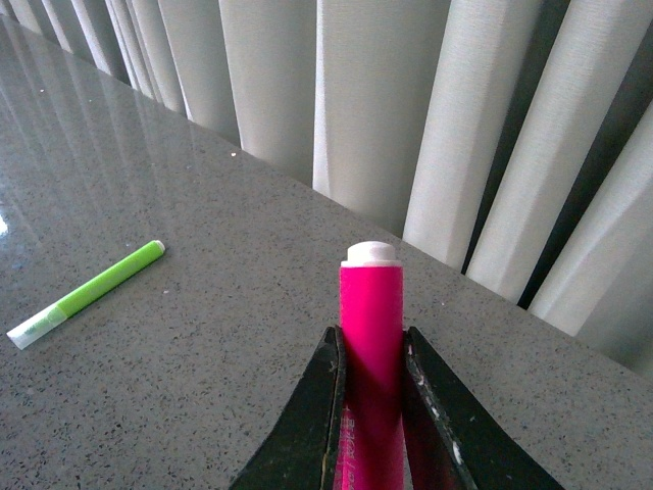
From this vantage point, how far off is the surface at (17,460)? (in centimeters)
24.3
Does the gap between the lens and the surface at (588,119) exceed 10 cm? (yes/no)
Yes.
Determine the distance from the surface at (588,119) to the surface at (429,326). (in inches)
7.0
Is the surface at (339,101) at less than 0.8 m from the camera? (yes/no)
Yes.
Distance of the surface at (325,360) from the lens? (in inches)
3.3
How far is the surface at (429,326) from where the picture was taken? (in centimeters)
32.5
